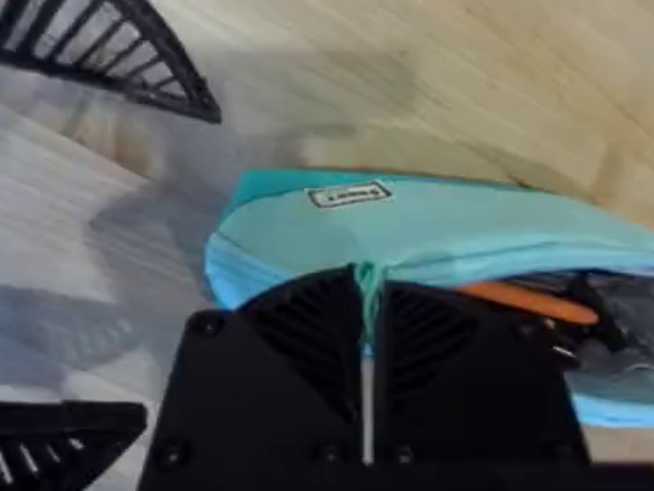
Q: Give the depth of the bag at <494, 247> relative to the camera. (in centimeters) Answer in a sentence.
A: The distance from the camera to the bag at <494, 247> is 23.2 centimeters.
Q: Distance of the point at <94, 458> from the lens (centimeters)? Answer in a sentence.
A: The distance between the camera and the point at <94, 458> comes out to 19.2 centimeters.
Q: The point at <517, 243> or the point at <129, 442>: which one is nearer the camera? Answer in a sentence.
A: Between the point at <517, 243> and the point at <129, 442>, the one that comes first in depth is the point at <129, 442>.
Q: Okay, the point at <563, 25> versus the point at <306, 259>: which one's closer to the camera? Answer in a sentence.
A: For the point at <563, 25> versus the point at <306, 259>, closer to the camera is the point at <306, 259>.
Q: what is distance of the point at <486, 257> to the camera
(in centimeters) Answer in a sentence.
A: The distance from the camera to the point at <486, 257> is 23.1 centimeters.
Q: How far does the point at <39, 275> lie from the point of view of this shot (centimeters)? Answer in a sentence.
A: The distance between the camera and the point at <39, 275> comes out to 29.1 centimeters.
